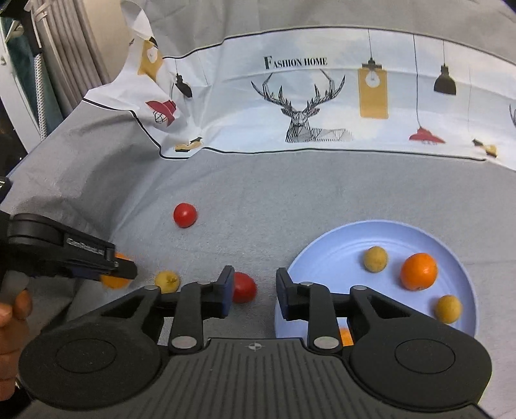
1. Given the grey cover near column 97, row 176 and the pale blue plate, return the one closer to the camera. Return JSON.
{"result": "pale blue plate"}
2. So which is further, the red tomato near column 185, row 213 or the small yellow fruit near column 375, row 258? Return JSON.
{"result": "red tomato"}
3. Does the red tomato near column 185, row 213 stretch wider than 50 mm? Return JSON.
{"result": false}
